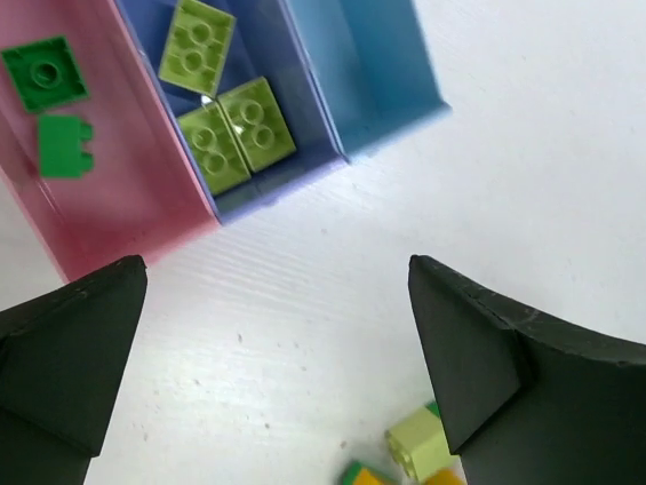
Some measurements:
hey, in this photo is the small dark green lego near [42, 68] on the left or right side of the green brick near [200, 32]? left
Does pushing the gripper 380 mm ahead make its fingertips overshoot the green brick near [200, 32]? yes
